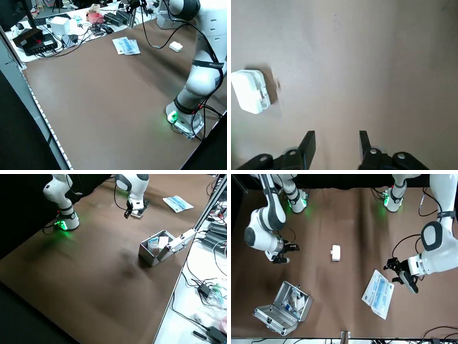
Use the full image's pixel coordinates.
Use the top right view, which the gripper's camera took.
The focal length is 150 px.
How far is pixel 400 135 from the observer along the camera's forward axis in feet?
1.244

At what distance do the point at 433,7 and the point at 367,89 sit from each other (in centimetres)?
19.8

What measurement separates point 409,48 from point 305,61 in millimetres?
228

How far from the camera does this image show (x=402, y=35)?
0.947 feet

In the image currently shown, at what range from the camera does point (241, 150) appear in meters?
0.569

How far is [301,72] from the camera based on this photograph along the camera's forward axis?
1.228 feet

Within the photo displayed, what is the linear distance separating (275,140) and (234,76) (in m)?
0.239

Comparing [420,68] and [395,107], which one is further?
[395,107]

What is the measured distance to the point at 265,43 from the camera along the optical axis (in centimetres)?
36.6

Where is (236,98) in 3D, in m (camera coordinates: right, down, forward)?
(-0.326, 0.040, 0.465)

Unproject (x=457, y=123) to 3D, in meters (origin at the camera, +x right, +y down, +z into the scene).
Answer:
(0.246, 0.084, 0.332)

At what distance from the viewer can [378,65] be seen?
322 millimetres

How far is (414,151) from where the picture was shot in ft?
1.272

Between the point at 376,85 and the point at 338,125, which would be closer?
the point at 376,85

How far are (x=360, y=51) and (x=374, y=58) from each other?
3.4 cm

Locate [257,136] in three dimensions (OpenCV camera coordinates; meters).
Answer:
(-0.289, 0.171, 0.513)

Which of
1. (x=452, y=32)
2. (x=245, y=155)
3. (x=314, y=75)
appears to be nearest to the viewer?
(x=452, y=32)

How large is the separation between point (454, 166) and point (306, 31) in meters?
0.478

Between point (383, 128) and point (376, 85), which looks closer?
point (376, 85)

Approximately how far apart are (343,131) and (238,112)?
342 millimetres

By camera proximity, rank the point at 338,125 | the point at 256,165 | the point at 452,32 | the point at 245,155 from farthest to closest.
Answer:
the point at 245,155 > the point at 338,125 > the point at 452,32 > the point at 256,165

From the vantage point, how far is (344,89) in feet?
1.195

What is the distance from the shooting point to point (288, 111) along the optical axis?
0.436 meters
